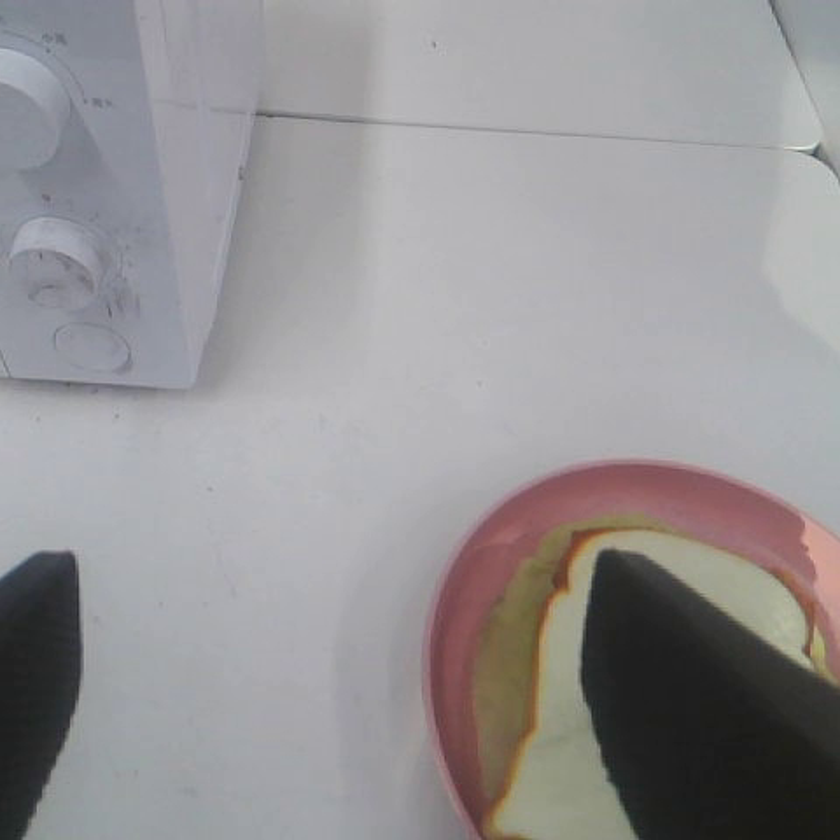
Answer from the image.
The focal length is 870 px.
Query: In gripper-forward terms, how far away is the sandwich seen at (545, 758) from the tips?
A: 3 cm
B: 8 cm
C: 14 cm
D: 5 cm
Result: C
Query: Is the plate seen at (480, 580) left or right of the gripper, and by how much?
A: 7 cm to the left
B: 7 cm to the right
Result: B
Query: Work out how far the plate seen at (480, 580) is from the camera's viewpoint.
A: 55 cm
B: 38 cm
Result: B
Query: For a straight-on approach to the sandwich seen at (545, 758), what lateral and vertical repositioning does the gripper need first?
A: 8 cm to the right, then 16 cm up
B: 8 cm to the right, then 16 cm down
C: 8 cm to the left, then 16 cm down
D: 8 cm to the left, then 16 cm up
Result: B
